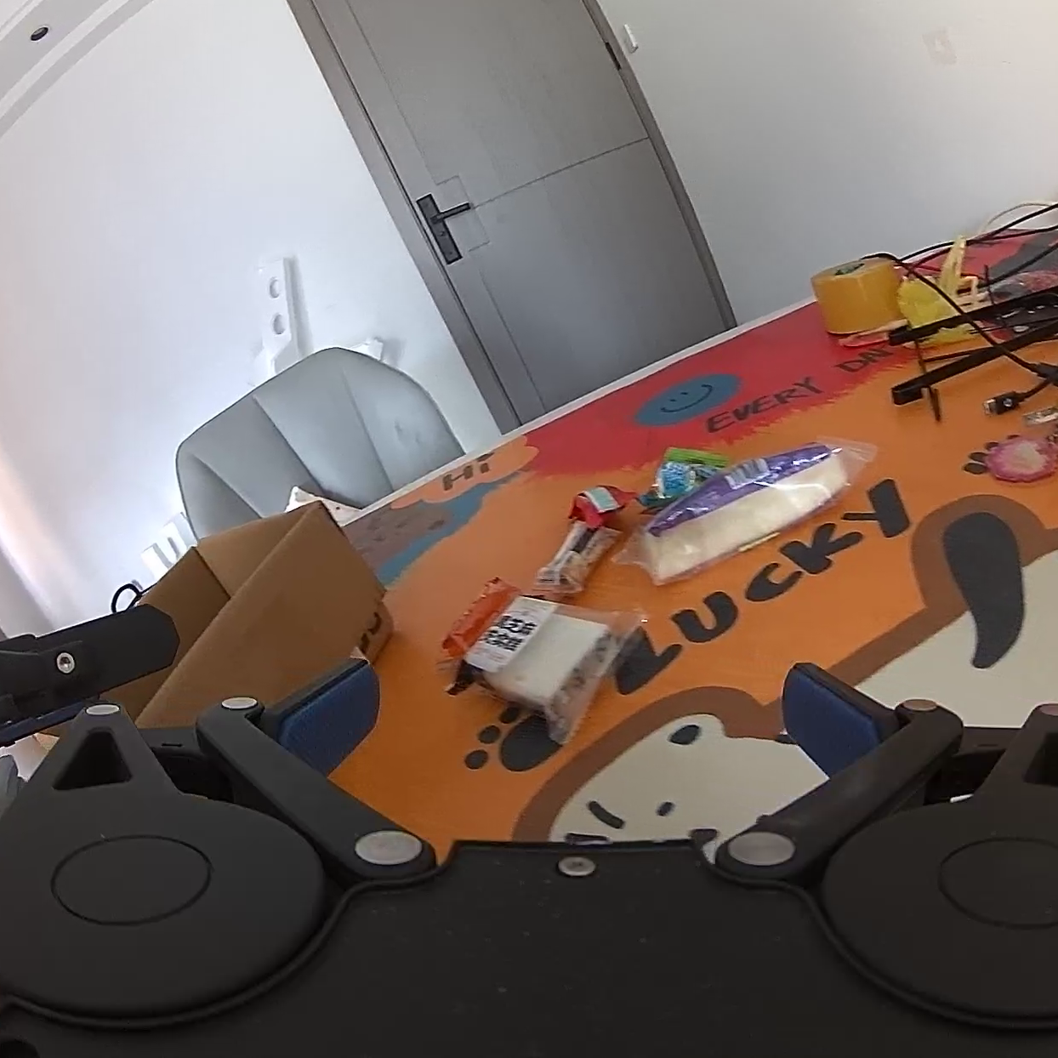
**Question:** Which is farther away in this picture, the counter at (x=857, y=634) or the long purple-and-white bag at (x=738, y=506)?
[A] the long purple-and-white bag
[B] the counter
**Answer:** [A]

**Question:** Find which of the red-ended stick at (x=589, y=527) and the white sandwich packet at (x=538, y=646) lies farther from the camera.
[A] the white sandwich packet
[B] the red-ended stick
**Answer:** [B]

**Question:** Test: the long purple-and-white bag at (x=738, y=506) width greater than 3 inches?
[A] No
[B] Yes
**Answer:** [A]

